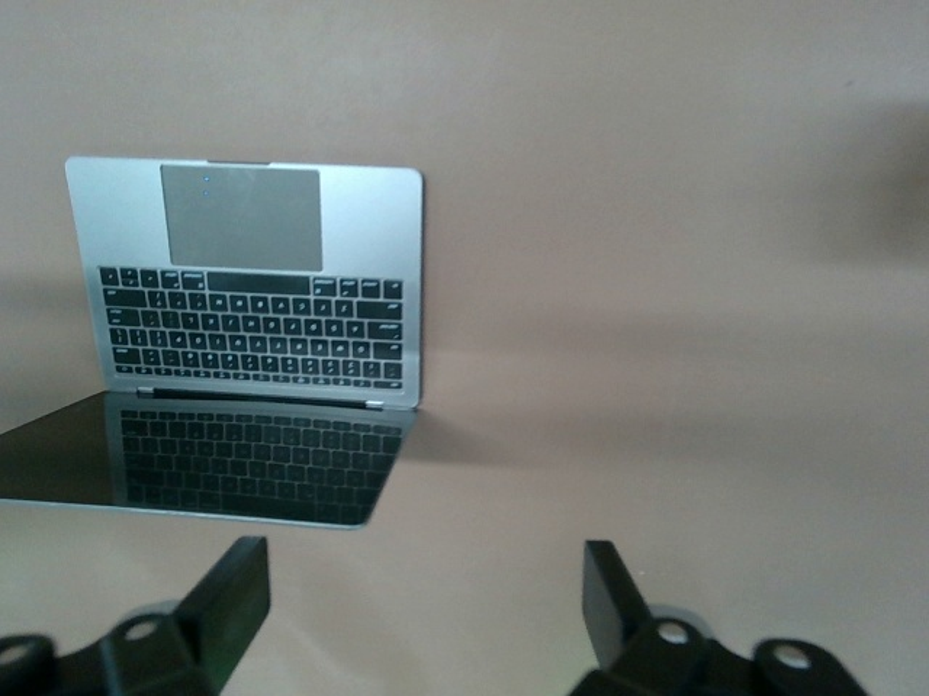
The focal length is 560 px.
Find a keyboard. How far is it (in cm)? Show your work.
Location: (198, 325)
Opposite edges: (108, 321), (402, 335)
Size in pixels = sqrt((402 - 108)**2 + (335 - 321)**2) = 294 px
True size ~ 27.0 cm
Depth = focal length * true size / size in pixels = 560 * 27.0 / 294 = 51.4 cm
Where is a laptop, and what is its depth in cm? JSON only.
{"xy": [253, 289], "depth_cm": 49.0}
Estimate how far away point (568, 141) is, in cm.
44.9
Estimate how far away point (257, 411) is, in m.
0.496
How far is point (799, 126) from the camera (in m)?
0.436
